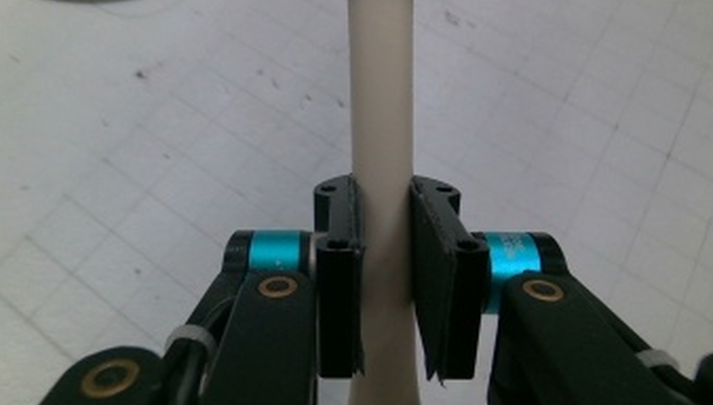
### Out of the handle and the point at <595, 277>, which one is the farther away? Use a full sentence.
Of the handle and the point at <595, 277>, the more distant from the viewpoint is the point at <595, 277>.

### Compare the depth of the point at <174, 62> and the point at <372, 81>. Which is farther? Use a full sentence.
Depth comparison of the point at <174, 62> and the point at <372, 81>: the farther is the point at <174, 62>.

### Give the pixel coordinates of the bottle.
I don't see any bottle in this image.

